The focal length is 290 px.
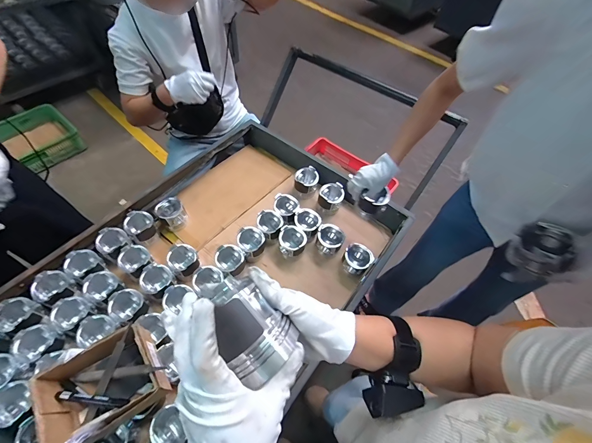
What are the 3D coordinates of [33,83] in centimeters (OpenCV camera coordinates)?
(-186.4, -97.8, 202.5)

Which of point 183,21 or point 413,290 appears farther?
point 413,290

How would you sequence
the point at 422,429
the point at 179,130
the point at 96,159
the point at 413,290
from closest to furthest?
the point at 422,429 < the point at 179,130 < the point at 413,290 < the point at 96,159

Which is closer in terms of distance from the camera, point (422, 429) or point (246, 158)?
point (422, 429)

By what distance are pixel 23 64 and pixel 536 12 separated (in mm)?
2804

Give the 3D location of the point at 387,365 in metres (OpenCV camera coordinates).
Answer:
(0.103, 0.162, 0.322)

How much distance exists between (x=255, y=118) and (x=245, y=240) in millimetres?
747

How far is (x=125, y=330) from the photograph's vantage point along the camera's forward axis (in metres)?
0.594

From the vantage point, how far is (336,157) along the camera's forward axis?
2.131 meters

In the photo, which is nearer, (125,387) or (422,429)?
(422,429)

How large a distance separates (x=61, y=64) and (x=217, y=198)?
2.091 metres

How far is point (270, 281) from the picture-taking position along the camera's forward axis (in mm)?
285

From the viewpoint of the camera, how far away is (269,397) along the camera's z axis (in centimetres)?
24.4

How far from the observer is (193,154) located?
3.991 feet

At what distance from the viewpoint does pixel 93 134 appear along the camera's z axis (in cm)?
190.8

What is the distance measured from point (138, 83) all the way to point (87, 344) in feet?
2.626

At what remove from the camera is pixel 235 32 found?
241.0 centimetres

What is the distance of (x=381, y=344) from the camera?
1.063ft

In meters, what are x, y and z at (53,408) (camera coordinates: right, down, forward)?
(-0.460, 0.356, 0.542)

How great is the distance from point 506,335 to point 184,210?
2.857 ft

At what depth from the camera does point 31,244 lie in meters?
0.828

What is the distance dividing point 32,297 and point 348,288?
33.98 inches

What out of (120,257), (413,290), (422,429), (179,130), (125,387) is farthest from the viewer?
(413,290)
